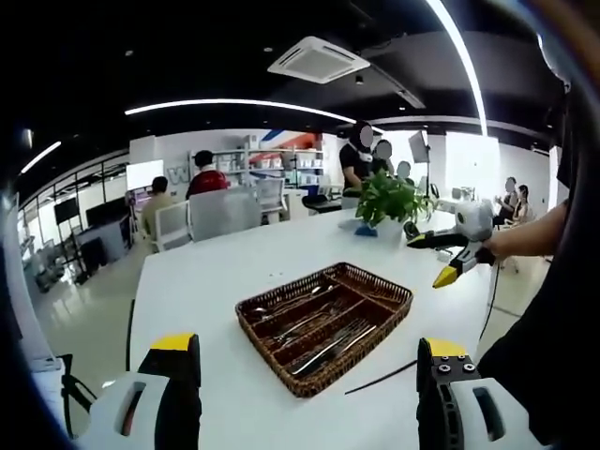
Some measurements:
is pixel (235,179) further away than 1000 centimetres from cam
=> no
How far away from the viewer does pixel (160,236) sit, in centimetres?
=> 150.3 centimetres
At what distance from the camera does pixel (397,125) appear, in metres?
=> 4.375 metres
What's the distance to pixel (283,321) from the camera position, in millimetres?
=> 401 millimetres
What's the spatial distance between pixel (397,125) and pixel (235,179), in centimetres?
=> 449.4 centimetres
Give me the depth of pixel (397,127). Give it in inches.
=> 174.0 inches
